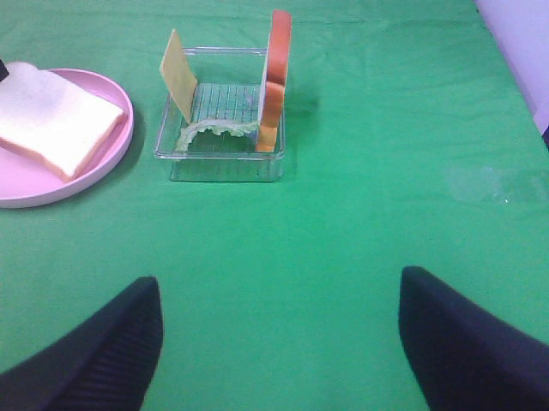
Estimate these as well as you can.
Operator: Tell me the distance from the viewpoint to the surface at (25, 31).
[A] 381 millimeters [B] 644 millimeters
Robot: [B]
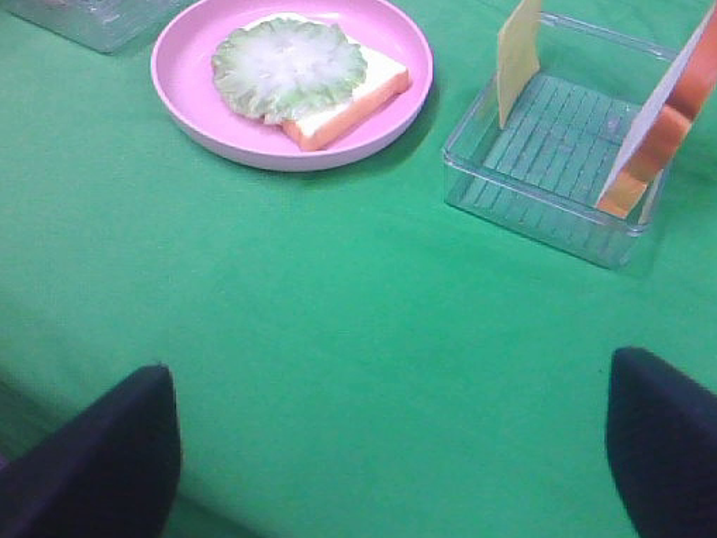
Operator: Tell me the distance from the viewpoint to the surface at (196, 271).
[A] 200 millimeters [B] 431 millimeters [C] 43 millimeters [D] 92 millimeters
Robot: [B]
